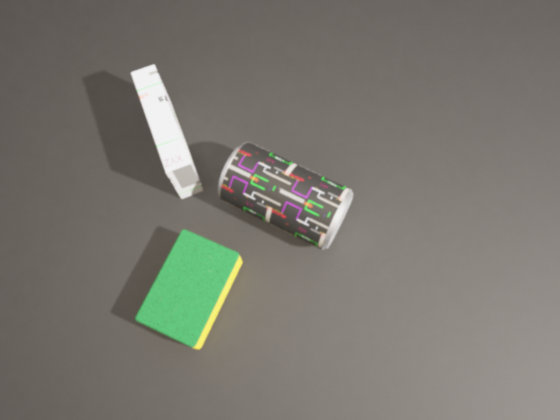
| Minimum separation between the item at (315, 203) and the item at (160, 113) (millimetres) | 26 |
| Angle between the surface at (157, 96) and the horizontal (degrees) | 0 |
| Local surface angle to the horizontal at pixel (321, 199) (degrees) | 2 |
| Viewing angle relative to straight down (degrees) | 19 |
